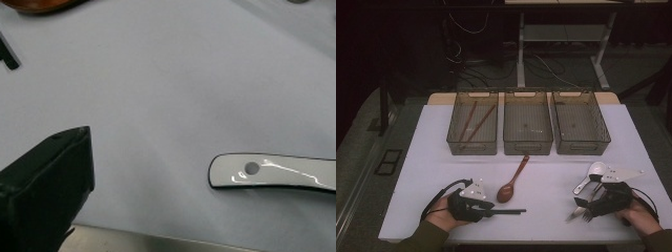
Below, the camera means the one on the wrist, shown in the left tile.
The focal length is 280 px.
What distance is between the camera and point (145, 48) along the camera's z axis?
7.40 inches

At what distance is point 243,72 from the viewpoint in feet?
0.532

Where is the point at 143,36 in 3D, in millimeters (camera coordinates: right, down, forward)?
(-17, -62, 195)

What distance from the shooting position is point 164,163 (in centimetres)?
13.7

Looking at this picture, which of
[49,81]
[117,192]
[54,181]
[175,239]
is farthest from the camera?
[49,81]

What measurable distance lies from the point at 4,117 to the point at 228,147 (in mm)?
131

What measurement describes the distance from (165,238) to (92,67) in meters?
0.120

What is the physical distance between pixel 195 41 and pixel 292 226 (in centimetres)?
12.6

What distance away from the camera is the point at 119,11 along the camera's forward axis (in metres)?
0.218

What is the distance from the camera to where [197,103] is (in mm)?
155

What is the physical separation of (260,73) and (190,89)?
0.138ft

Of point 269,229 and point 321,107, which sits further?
point 321,107

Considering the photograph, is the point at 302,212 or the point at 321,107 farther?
the point at 321,107

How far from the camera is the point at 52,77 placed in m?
0.186

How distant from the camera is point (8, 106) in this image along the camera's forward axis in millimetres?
177

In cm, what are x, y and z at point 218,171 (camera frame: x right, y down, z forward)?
(2.3, 2.0, 12.5)

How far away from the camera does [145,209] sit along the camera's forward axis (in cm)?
12.6

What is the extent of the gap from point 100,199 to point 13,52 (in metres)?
0.140

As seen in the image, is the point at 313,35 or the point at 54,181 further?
the point at 313,35

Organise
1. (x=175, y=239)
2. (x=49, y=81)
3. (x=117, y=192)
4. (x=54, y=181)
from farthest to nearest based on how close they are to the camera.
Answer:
(x=49, y=81)
(x=117, y=192)
(x=175, y=239)
(x=54, y=181)

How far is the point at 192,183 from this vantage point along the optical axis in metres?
0.129

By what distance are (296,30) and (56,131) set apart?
0.160 meters

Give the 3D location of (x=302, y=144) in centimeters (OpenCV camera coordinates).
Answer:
(6.5, 0.9, 13.0)
